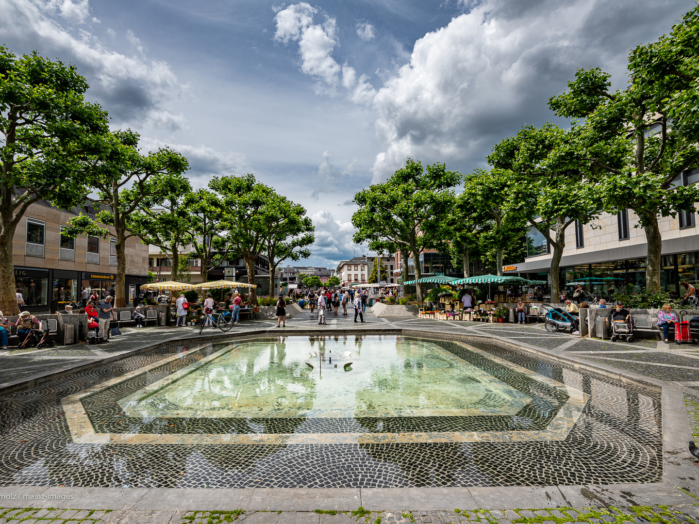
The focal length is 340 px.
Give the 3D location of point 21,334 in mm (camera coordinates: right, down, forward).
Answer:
(-10861, 2380, 11051)

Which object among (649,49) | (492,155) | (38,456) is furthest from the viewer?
(492,155)

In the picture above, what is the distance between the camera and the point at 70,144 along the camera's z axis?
12.8 metres

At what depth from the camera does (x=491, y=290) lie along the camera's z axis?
3507 centimetres

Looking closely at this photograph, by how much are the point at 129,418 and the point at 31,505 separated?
2.58m

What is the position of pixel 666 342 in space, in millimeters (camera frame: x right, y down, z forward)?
(10212, 2603, 11442)

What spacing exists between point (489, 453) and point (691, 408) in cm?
351

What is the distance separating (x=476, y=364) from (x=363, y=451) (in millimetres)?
6132

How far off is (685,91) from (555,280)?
13990mm

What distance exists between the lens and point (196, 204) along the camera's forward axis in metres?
24.2

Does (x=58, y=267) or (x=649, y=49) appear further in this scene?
(x=58, y=267)

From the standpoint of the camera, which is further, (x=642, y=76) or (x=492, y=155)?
(x=492, y=155)

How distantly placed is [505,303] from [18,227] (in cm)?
3363

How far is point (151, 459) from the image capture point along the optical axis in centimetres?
403

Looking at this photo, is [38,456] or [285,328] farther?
[285,328]

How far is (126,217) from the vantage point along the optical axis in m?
20.5

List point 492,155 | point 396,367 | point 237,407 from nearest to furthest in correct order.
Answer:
point 237,407
point 396,367
point 492,155

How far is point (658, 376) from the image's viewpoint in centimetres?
717

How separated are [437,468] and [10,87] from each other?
16270 millimetres

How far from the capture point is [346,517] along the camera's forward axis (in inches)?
111

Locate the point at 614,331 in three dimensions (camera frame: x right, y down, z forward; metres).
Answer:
(9.19, 2.42, 12.29)

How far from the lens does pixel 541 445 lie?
14.8 ft

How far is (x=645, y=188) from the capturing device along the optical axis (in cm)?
1244
